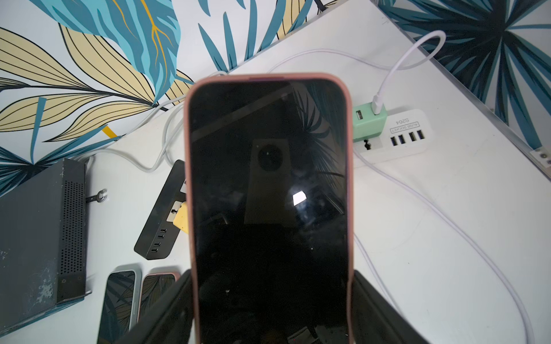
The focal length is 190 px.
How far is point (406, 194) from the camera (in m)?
0.260
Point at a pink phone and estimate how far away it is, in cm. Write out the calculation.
Pixel: (268, 127)
Edge pixels: (188, 210), (352, 208)
Apparent span = √((352 - 188)² + (210 - 208)²) = 164 px
True span ≈ 7.1 cm
Depth = focal length × true span / apparent span = 190 × 7.1 / 164 = 8.2 cm
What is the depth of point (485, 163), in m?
0.244
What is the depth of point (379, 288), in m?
0.238
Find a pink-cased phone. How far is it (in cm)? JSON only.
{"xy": [293, 76], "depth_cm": 8.1}
